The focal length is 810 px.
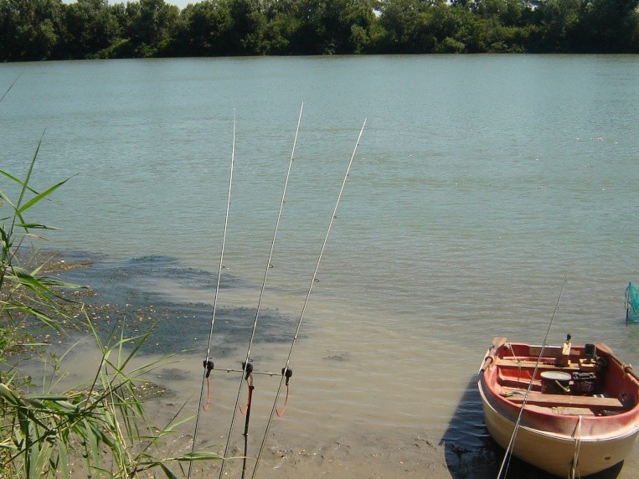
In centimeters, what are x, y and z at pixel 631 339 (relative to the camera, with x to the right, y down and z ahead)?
(381, 122, 1002)

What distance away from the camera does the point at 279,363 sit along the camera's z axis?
8762 mm

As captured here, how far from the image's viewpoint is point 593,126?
29.0m

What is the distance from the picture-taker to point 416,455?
282 inches

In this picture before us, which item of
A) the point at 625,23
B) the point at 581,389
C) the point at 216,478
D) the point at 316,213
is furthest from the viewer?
the point at 625,23

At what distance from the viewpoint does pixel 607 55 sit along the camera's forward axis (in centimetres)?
7386

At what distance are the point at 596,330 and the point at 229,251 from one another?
633 cm

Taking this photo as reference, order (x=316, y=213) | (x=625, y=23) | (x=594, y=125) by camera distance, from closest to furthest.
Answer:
(x=316, y=213) → (x=594, y=125) → (x=625, y=23)

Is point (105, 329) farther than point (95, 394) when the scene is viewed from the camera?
Yes

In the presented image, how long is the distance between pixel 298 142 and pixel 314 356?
1662 cm

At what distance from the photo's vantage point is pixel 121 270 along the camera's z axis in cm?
1255

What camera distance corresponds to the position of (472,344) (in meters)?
9.81

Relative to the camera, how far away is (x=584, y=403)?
7221 millimetres

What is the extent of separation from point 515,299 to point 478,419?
13.2 feet

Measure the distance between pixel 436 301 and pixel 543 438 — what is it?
16.4 ft

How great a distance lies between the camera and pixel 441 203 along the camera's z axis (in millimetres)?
17812

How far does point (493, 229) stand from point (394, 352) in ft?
22.0

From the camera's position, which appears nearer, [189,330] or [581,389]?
[581,389]

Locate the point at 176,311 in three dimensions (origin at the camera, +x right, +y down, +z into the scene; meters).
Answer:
(-1.85, 0.92, 10.39)

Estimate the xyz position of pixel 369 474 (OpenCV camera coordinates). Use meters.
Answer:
(0.42, 1.96, 6.77)

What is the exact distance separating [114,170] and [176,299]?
462 inches

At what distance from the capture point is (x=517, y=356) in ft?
27.8

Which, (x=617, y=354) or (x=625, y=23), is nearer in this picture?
(x=617, y=354)
